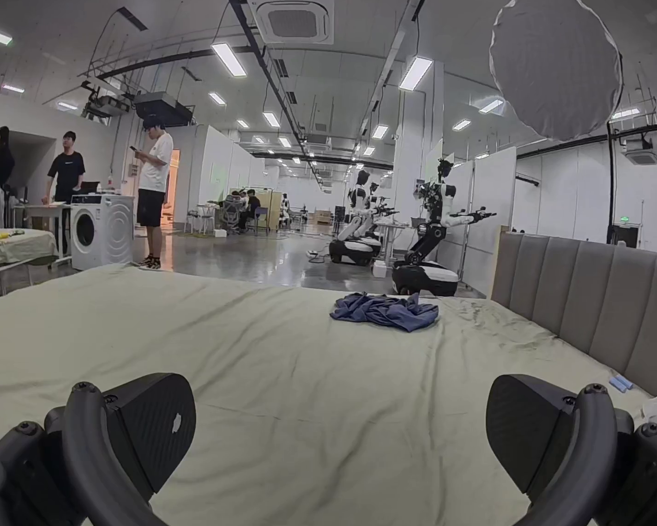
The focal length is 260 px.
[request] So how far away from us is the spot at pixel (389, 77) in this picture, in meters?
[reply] 6.001 m.
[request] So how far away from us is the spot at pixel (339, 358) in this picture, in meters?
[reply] 0.579 m.
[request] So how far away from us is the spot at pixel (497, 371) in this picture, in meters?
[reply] 0.514 m.
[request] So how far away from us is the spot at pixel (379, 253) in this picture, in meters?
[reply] 4.647 m.
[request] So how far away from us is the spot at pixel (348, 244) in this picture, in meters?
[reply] 4.263 m.
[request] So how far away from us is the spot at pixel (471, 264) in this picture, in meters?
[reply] 3.199 m.
